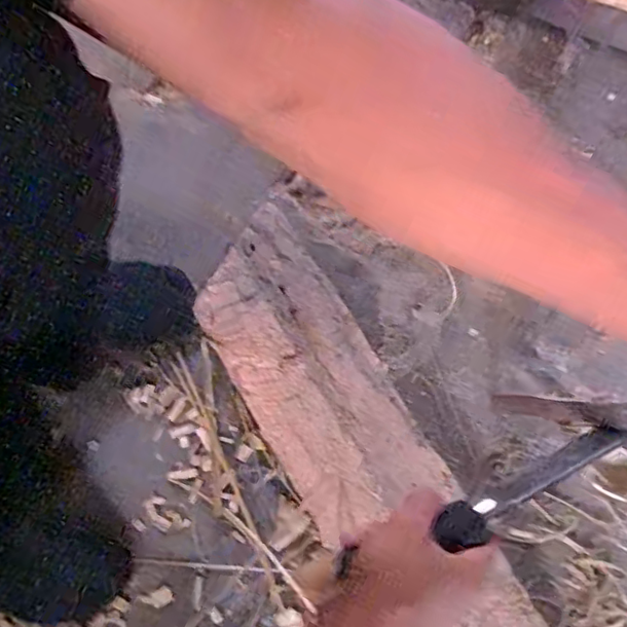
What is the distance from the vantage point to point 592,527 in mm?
538

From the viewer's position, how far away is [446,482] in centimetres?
50.3

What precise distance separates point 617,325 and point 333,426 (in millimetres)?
302

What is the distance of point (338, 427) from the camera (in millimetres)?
512

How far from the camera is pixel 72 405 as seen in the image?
1.828 ft

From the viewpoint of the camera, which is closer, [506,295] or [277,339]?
[277,339]

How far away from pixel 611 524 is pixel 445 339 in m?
0.222

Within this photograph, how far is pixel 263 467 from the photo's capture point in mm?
548

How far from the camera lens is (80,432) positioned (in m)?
0.554

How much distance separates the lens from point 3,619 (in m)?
0.508

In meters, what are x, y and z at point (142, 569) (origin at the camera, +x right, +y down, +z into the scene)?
(-0.153, 0.230, 0.527)

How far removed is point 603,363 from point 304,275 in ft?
0.939

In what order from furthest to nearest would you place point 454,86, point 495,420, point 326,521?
point 495,420
point 326,521
point 454,86

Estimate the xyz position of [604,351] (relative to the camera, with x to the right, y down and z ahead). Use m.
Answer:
(0.268, 0.037, 0.567)

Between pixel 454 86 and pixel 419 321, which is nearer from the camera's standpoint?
pixel 454 86

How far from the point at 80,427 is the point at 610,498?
488 millimetres

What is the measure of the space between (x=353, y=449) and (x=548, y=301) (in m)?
0.285

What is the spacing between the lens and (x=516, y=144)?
23.4 cm

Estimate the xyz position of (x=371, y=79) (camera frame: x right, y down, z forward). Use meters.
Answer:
(0.022, -0.087, 0.240)

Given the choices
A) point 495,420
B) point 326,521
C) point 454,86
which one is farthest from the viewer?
point 495,420

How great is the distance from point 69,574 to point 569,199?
506mm

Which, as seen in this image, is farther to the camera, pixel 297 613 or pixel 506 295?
pixel 506 295

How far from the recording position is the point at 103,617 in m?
0.515
